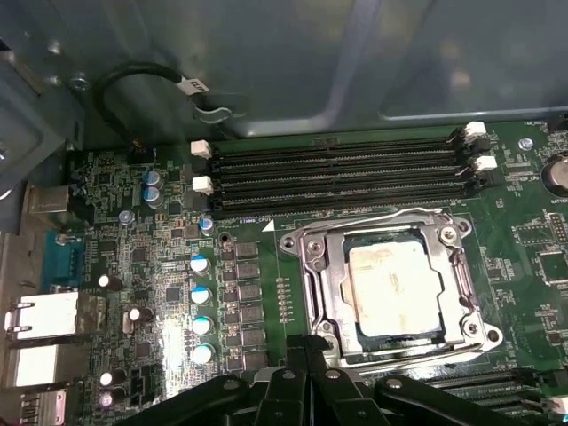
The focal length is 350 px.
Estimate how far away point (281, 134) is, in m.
0.20
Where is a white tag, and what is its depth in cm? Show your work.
Location: (197, 86)
Endpoints: (176, 85), (208, 89)
Size in the image = sqrt((208 - 176)^2 + (89 - 85)^2) = 32 px
Physical size ≈ 1.4 cm
Distance = focal length * physical size / size in the image = 350 * 1.4 / 32 = 15.3 cm
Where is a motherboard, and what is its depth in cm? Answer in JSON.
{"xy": [152, 257], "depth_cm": 17.6}
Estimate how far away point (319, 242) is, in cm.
17.6
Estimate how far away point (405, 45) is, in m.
0.15
